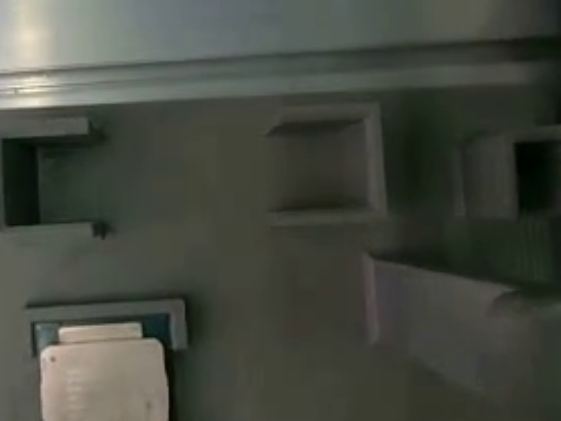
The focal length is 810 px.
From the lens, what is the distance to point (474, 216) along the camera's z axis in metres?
0.30

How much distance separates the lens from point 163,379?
10.86 inches

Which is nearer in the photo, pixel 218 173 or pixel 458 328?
pixel 458 328

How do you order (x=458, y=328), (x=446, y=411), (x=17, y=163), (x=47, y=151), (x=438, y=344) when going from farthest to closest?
(x=446, y=411)
(x=47, y=151)
(x=17, y=163)
(x=438, y=344)
(x=458, y=328)

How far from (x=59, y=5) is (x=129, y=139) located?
0.188ft

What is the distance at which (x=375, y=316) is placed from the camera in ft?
0.98

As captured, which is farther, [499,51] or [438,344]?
[499,51]

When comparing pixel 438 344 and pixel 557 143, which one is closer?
pixel 438 344

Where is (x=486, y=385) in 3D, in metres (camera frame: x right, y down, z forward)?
(0.044, 0.038, 0.183)

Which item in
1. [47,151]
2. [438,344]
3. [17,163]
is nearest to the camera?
[438,344]

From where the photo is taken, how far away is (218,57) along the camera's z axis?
0.979 ft

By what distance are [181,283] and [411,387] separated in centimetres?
9.2

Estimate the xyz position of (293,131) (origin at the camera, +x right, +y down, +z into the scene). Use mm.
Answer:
(4, -28, 285)

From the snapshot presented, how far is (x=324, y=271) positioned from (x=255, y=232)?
1.13 inches

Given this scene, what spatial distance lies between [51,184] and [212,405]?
0.10 metres

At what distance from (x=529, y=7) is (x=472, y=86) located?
4.0 centimetres

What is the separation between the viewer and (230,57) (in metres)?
0.30

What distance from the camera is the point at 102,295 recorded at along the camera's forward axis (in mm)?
286

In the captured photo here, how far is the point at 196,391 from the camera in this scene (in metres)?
0.29

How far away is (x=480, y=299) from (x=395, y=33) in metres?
0.15

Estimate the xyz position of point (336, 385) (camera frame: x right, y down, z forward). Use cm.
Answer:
(1.9, 6.3, 29.9)

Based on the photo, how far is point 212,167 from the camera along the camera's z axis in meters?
0.29

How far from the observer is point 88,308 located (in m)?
0.27
